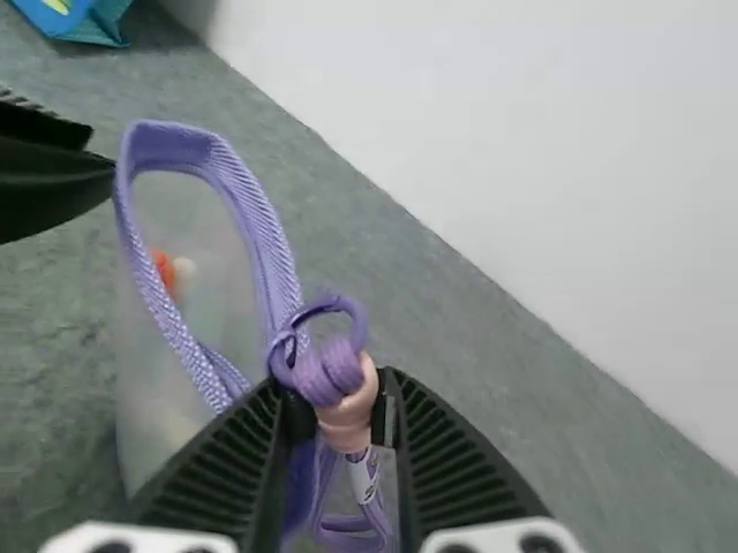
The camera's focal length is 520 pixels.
[INFO] the surface at column 258, row 492 or the surface at column 623, row 65 in front: surface at column 258, row 492
[INFO] the surface at column 528, row 466 or the surface at column 462, row 70 in front: surface at column 528, row 466
[INFO] the surface at column 200, row 532 or the surface at column 49, row 20 in front: surface at column 200, row 532
